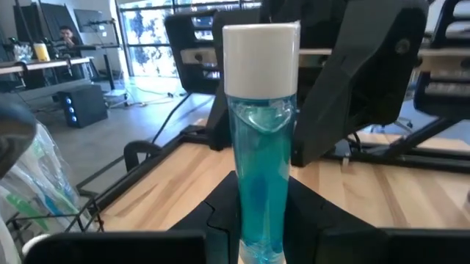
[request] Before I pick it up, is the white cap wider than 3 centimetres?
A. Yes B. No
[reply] B
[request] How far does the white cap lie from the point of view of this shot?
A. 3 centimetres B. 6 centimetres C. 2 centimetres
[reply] B
